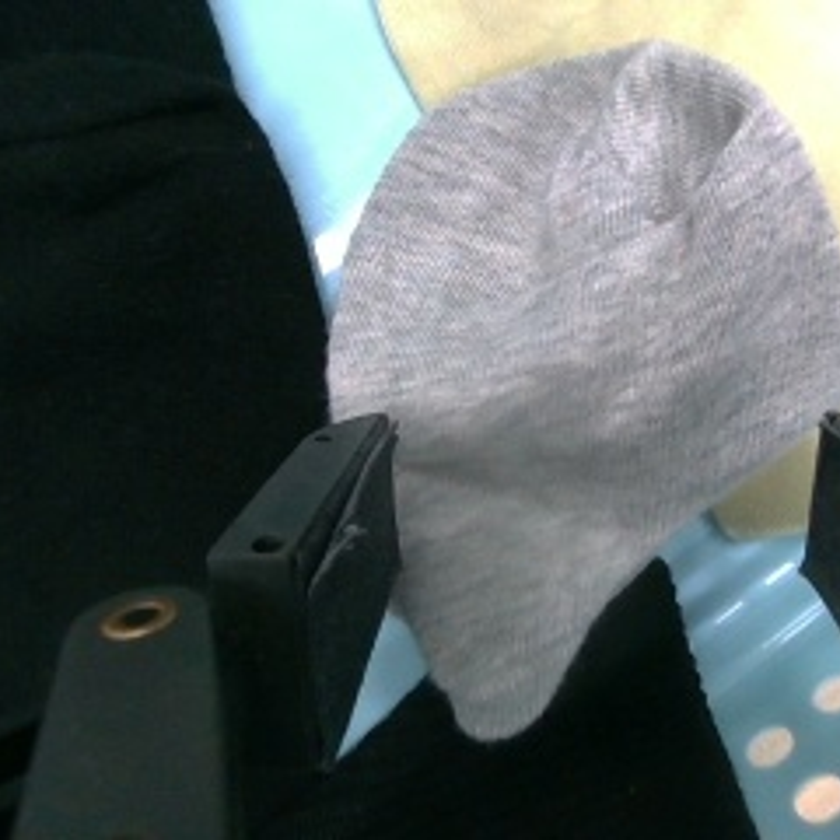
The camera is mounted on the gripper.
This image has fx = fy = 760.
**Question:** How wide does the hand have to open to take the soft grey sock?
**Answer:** Approx. 6.8 cm

